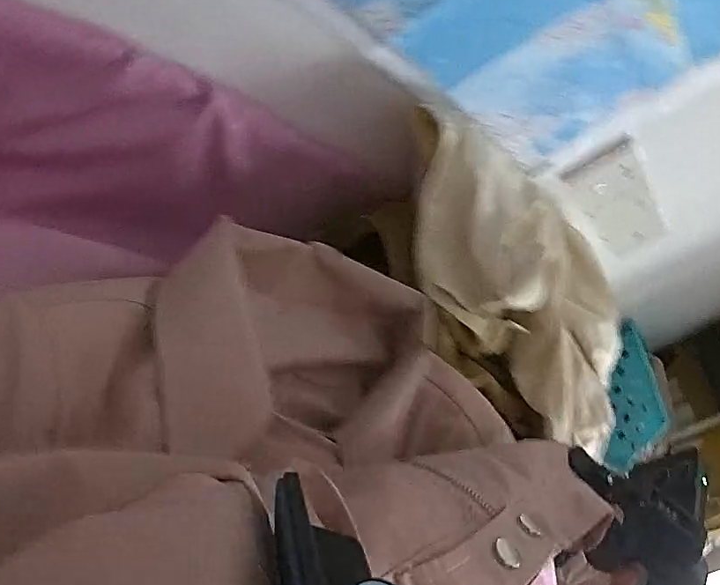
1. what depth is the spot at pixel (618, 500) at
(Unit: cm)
36.1
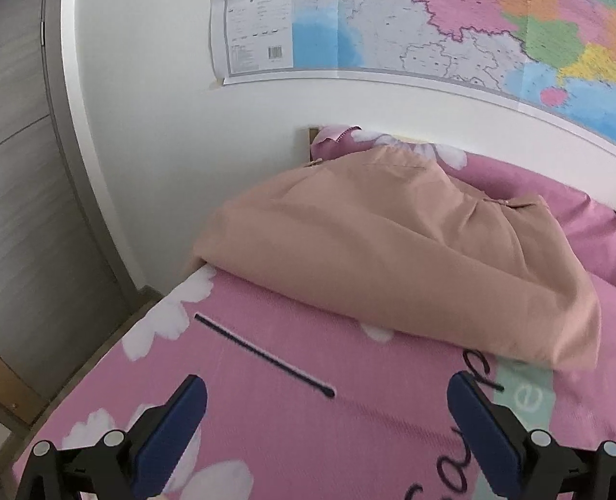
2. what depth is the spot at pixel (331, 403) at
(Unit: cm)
15.7
